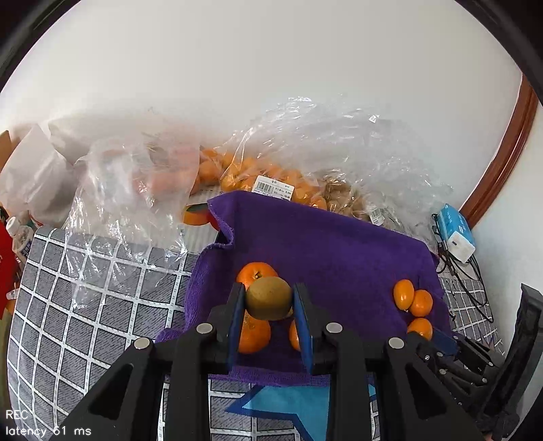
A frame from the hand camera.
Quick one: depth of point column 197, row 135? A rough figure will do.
~32 centimeters
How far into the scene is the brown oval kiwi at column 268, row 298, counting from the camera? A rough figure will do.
~11 centimeters
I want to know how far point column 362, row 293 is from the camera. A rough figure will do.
~24 centimeters
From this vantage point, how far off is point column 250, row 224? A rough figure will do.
~26 centimeters
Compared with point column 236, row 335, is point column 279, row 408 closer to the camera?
nope
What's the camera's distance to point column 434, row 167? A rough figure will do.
~36 centimeters
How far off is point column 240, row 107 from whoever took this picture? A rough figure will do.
~30 centimeters
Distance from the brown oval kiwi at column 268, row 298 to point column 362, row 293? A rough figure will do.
~18 centimeters
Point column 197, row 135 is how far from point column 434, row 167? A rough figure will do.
~52 centimeters
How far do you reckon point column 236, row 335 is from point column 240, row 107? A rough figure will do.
~33 centimeters
